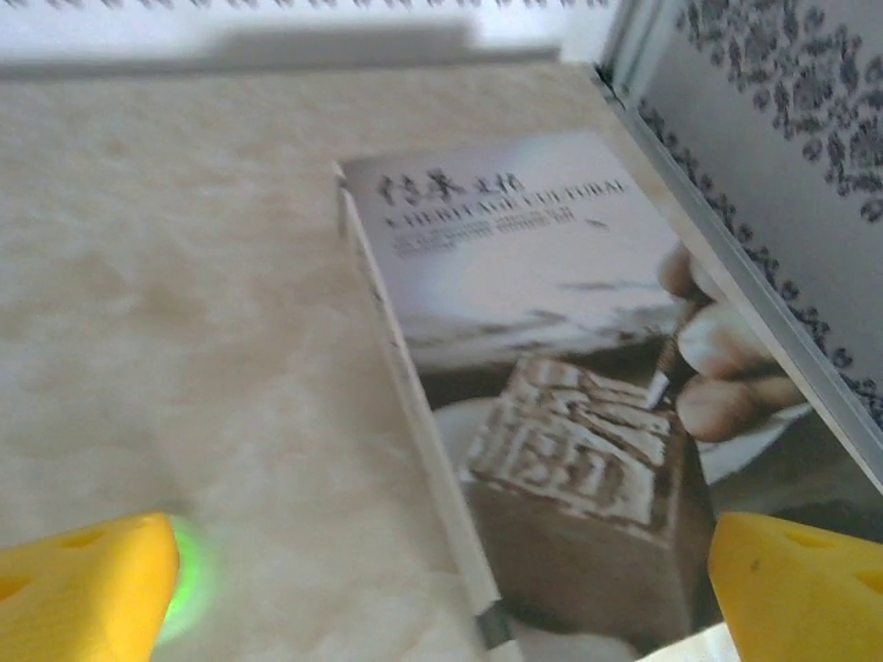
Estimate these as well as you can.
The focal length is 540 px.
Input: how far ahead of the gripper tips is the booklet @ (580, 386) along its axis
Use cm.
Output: Projected onto the approach axis, the distance from the fingertips to the booklet @ (580, 386) comes to 13.7 cm.
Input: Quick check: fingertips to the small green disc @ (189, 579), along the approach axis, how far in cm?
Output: In the gripper's forward direction, the gap from the tips to the small green disc @ (189, 579) measures 8.0 cm.
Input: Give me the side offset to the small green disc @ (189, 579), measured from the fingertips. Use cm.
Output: The lateral move that lines the hand up with the small green disc @ (189, 579) is 9.9 cm to the left.
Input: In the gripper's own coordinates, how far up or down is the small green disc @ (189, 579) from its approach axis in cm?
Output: For the arm to point straight at the small green disc @ (189, 579), its up/down shift in the gripper's own frame is 10.5 cm down.
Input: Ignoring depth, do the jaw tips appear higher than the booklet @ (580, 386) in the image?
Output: No.
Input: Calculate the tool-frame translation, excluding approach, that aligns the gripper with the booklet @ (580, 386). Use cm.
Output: In the tool frame, pointing the fingers straight at the booklet @ (580, 386) calls for a shift of 6.1 cm to the right and 5.2 cm down.
